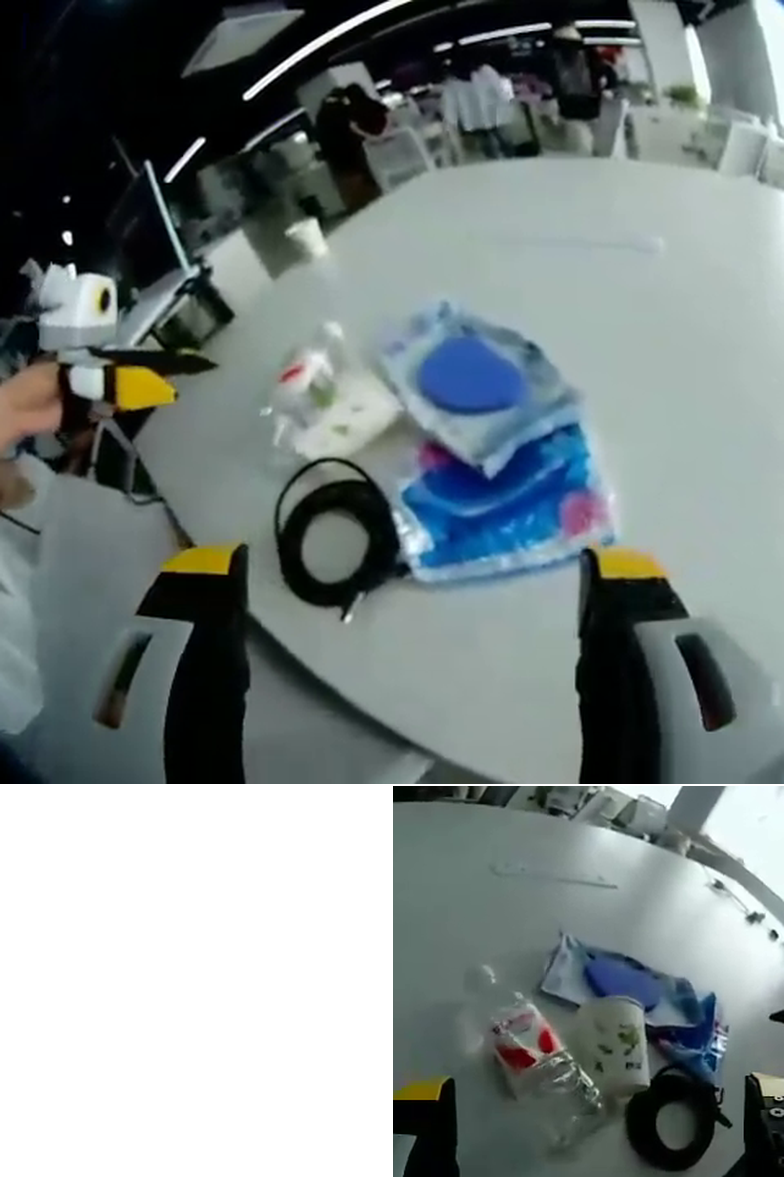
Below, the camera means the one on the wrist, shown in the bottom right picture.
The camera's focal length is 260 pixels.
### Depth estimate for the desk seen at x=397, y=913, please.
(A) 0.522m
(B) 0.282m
B

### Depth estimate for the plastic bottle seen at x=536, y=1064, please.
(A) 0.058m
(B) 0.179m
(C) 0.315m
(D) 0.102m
B

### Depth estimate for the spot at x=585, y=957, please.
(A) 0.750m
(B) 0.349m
B

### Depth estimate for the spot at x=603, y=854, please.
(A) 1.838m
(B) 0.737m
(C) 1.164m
B

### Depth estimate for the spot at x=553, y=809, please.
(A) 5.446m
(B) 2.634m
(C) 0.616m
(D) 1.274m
B

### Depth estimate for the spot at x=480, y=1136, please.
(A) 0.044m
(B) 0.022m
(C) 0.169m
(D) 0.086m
C

